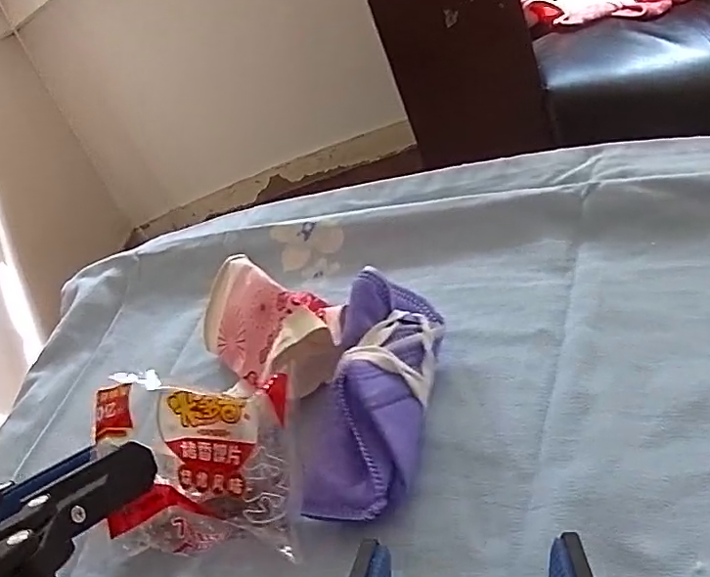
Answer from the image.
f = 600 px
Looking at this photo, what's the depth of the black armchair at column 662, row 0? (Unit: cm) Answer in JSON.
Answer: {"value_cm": 82.5}
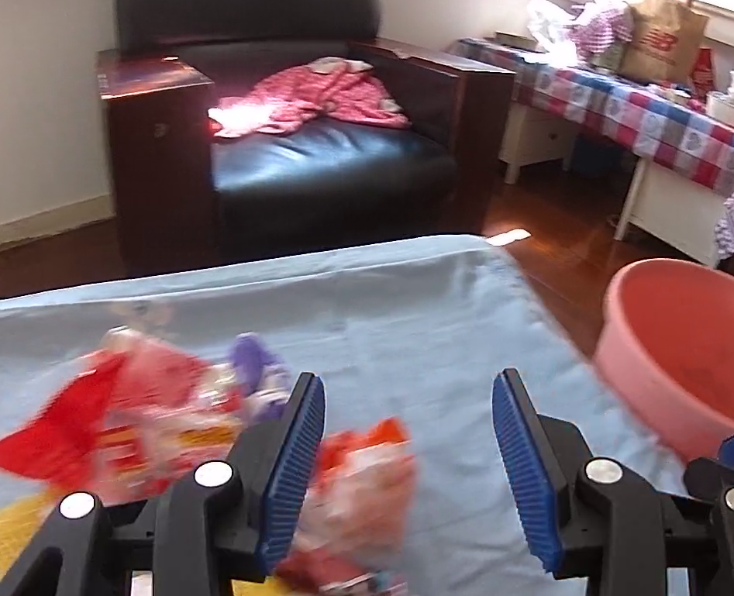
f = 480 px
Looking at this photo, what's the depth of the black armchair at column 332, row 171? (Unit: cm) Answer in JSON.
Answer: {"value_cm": 91.6}
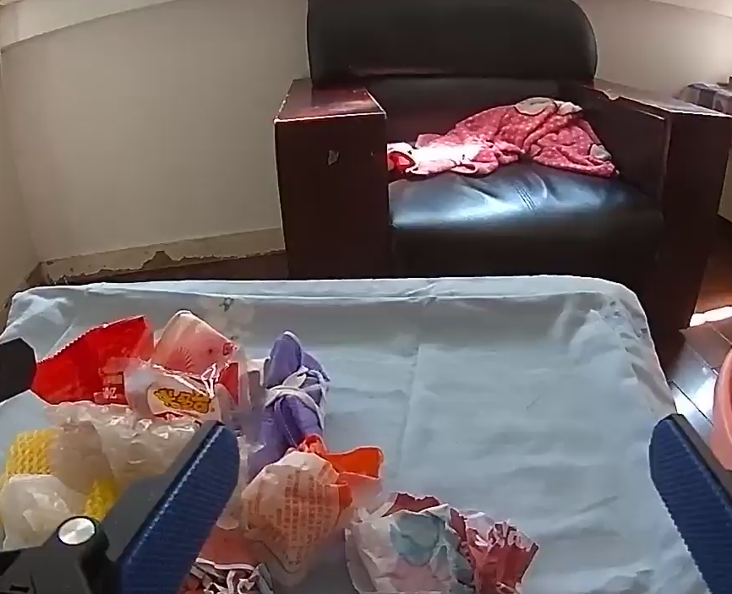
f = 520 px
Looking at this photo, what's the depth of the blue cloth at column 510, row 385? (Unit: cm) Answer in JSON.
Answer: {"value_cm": 30.9}
